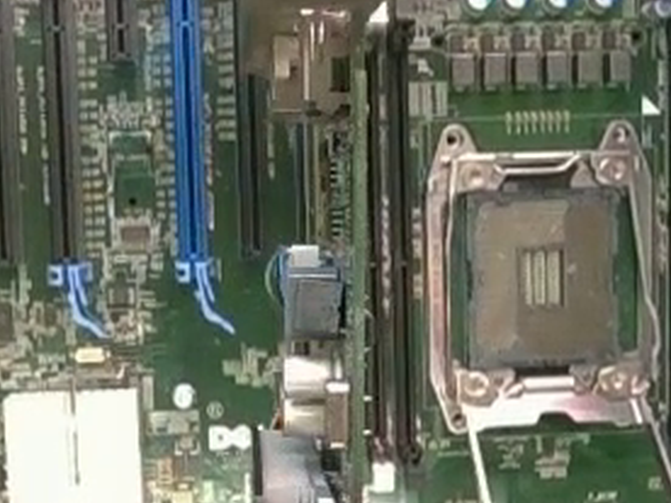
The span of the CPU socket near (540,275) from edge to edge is 0.079 metres.
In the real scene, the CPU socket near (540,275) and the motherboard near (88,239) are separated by 0.151 metres, point to point.
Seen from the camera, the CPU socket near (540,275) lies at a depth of 0.319 metres.
